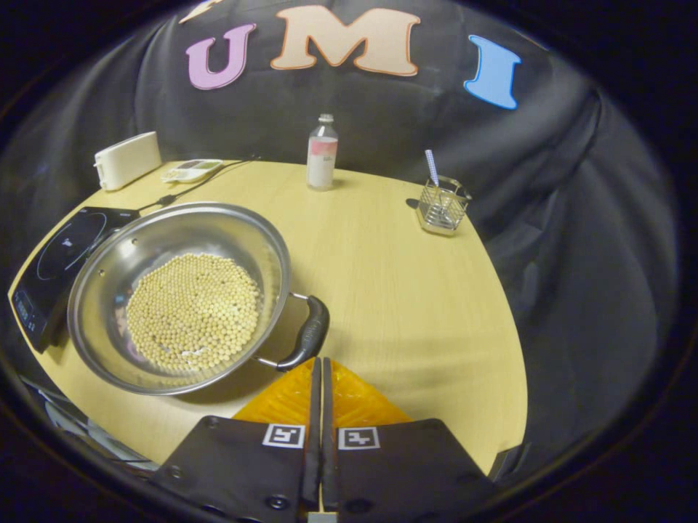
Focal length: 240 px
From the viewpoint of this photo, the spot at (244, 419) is 6.7 cm away.
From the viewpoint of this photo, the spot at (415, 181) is 63.3 cm away.
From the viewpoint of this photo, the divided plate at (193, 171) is 47.5 cm away.
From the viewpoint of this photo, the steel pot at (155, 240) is 24.3 cm away.
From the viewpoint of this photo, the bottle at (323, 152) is 42.8 cm away.
